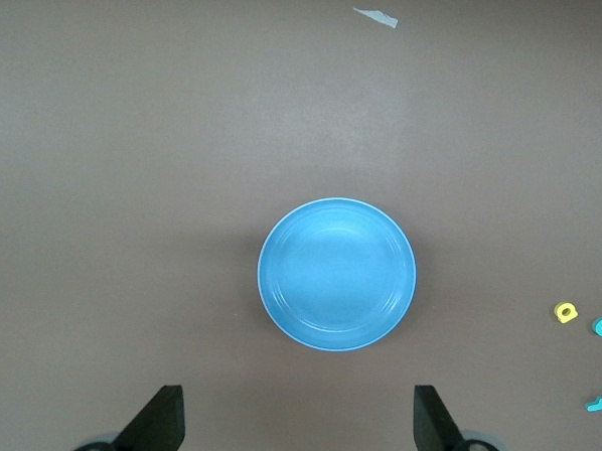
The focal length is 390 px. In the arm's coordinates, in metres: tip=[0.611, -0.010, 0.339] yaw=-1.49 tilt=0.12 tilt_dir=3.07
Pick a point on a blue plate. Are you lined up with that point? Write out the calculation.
Blue plate: at (337, 262)
Where the gripper would land: (321, 240)
Offset right in the picture ~ 0.022 m
Offset up in the picture ~ -0.029 m
Picture right, in the arm's axes = (cos(yaw), sin(yaw)) = (cos(-1.49), sin(-1.49)) = (0.081, -0.997)
Picture up, in the arm's axes = (-sin(yaw), cos(yaw)) = (0.997, 0.081)
Move = offset right * picture right + offset up * picture up = 0.022 * (0.081, -0.997) + (-0.029) * (0.997, 0.081) = (-0.027, -0.024) m
Target = tip + move = (0.611, -0.010) + (-0.027, -0.024) = (0.584, -0.034) m
Distance to move = sqrt((-0.027)**2 + (-0.024)**2) = 0.036 m
Lined up (within 0.02 m)? 0.036 >= 0.02, so no
